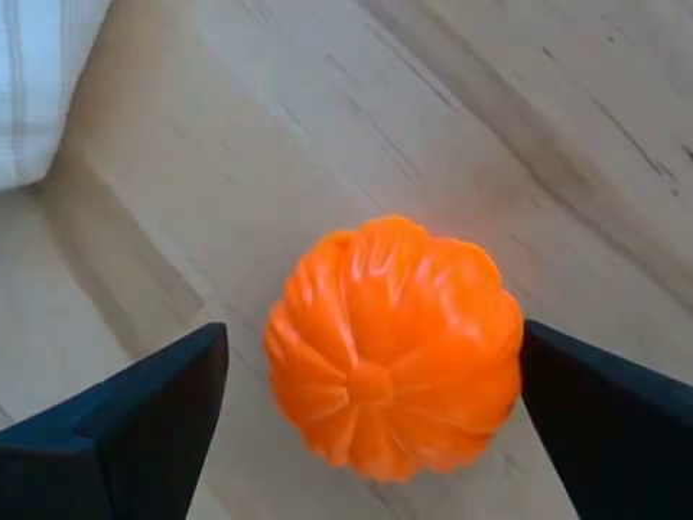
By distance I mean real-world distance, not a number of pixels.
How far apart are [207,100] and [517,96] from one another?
77 millimetres

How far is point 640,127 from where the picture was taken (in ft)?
0.33

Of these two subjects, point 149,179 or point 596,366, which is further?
point 149,179

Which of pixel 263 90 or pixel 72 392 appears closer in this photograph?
pixel 263 90

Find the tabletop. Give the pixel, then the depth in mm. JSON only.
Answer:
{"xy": [670, 172], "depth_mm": 100}

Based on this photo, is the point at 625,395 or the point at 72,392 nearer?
the point at 625,395

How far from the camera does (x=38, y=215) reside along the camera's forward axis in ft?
0.46

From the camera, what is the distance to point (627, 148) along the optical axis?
101 millimetres

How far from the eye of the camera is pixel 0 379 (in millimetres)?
150

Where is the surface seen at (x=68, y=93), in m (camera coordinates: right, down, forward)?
(-0.076, -0.046, 0.125)

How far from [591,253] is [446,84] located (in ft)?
0.16

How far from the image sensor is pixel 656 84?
99 millimetres

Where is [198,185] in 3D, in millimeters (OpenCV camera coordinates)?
(-40, -20, 126)

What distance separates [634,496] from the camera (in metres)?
0.07

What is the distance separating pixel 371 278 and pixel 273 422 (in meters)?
0.06

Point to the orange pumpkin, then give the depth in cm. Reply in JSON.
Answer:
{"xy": [391, 363], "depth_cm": 8.6}

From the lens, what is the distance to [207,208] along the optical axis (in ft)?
0.41

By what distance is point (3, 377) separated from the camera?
5.91 inches

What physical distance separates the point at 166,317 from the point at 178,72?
0.07 m
